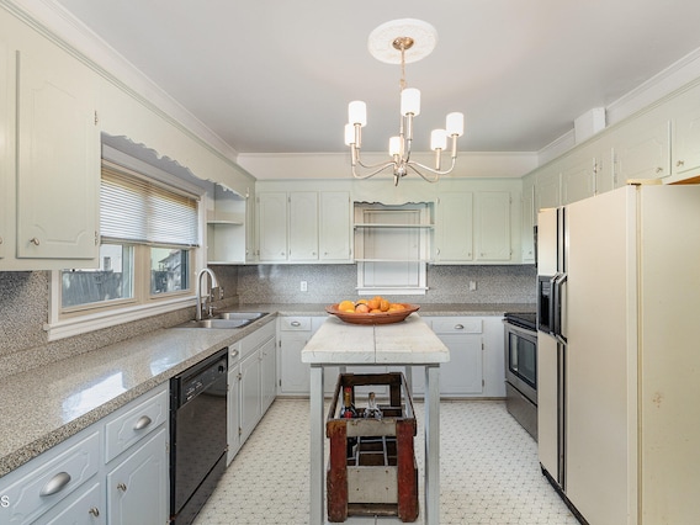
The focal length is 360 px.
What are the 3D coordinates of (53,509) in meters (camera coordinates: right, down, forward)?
(-0.86, 0.72, 1.10)

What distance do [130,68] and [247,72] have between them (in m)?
0.69

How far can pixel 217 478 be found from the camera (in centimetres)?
227

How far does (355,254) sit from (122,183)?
7.47 ft

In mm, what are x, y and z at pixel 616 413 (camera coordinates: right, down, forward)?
(1179, 666, 1566)

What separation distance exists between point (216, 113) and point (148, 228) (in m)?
1.07

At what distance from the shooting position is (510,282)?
4.00 meters

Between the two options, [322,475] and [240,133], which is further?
[240,133]

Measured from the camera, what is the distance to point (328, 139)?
11.8ft

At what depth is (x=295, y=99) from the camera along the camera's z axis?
271 centimetres

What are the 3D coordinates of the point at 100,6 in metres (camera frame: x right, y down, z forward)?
(-1.18, -1.21, 1.77)

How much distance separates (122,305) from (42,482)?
4.99ft

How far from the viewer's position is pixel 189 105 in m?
2.85

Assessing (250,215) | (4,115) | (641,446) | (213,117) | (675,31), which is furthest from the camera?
(250,215)

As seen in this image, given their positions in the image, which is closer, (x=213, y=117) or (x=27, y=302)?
(x=27, y=302)

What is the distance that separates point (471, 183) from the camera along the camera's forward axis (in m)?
3.75

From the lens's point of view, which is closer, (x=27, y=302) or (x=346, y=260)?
(x=27, y=302)

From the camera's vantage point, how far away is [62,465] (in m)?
1.13

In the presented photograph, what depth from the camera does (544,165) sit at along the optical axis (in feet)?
10.8

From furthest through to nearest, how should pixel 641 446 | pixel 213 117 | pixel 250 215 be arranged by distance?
pixel 250 215
pixel 213 117
pixel 641 446

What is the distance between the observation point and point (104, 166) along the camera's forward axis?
222 centimetres

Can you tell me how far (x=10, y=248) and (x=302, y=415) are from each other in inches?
101

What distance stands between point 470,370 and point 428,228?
1551mm
